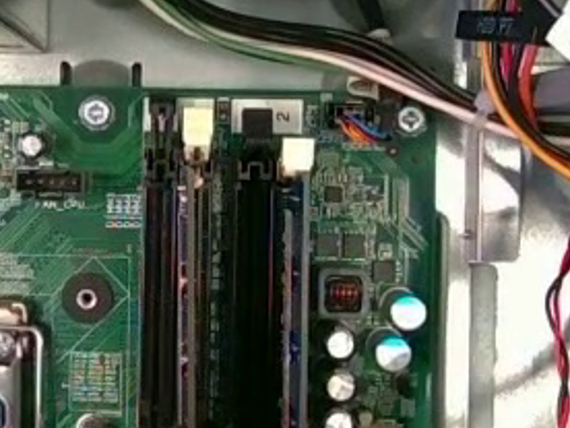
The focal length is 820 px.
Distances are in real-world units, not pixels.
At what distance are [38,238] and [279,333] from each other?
0.194ft

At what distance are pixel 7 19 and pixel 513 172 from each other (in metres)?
0.123

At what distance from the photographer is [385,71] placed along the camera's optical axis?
187 millimetres

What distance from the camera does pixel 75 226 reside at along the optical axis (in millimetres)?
187

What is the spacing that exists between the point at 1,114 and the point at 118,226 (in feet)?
0.125

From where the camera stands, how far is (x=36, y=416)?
7.38 inches

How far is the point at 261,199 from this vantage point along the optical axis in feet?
0.599

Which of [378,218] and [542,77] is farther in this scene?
[378,218]

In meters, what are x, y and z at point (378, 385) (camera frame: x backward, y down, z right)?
(-0.192, 0.038, 0.020)

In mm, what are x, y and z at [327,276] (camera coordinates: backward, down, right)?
(-189, 14, 9)

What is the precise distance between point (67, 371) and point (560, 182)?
12.5 cm

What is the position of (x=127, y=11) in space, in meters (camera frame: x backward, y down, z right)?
(-0.193, -0.049, -0.038)

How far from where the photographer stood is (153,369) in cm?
18.3

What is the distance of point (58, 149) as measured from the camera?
18.6 cm

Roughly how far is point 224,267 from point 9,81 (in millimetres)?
67

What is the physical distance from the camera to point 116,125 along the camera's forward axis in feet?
0.614

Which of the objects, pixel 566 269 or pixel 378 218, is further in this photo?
pixel 378 218

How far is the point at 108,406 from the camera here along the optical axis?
0.624 feet

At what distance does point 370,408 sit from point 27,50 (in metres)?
0.113

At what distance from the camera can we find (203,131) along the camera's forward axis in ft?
0.578
